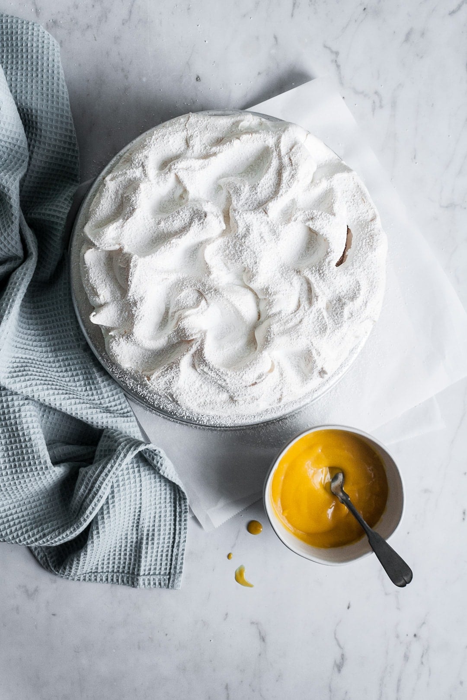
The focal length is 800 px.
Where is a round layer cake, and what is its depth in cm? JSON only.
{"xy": [233, 265], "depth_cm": 57.8}
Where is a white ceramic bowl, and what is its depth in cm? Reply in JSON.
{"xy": [363, 543], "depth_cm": 66.3}
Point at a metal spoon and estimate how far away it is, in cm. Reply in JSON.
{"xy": [375, 539], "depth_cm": 63.4}
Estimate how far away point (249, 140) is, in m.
0.579
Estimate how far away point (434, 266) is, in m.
0.704
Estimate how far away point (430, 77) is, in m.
0.718
